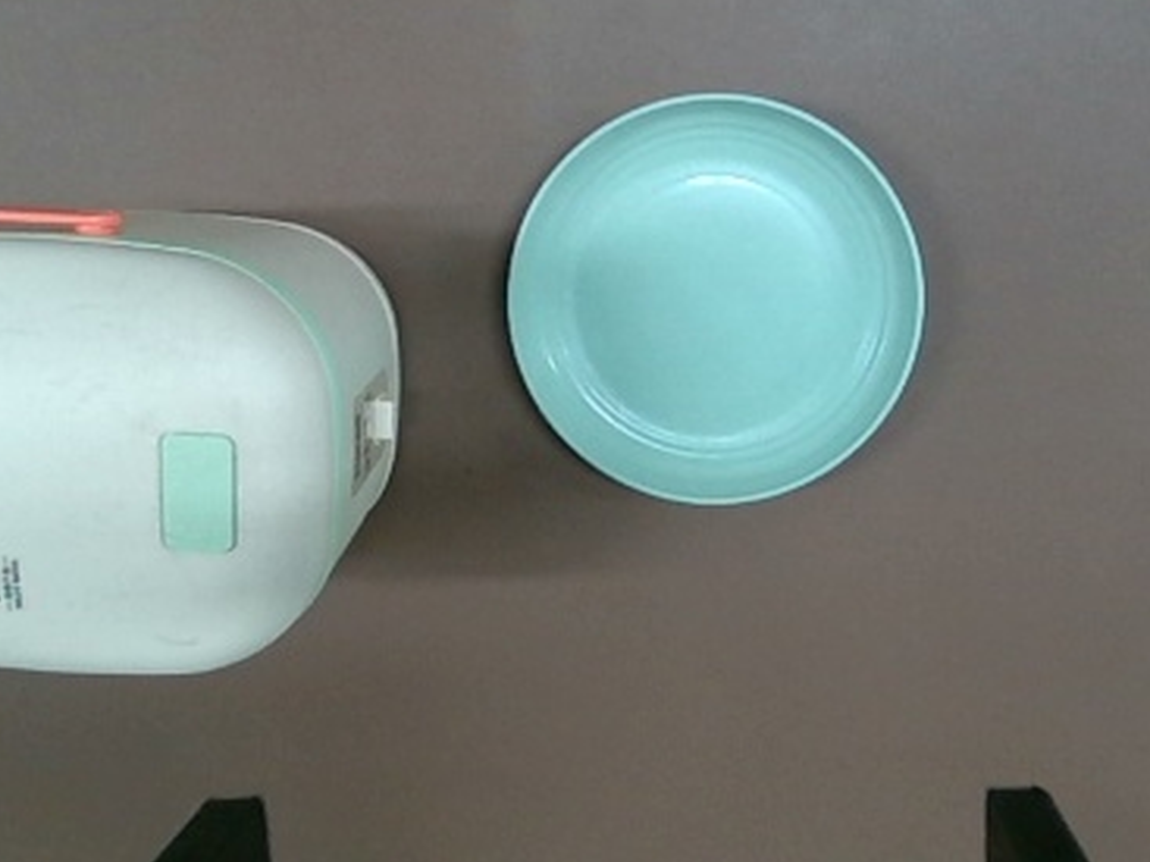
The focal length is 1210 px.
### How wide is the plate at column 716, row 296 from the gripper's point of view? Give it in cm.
Looks like 20.3 cm.

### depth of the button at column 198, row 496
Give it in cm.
The button at column 198, row 496 sits about 42.6 cm away.

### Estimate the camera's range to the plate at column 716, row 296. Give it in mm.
597 mm, roughly.

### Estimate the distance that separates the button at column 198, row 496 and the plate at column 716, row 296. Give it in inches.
About 10.4 in apart.

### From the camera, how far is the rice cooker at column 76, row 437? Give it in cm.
Roughly 42.0 cm.

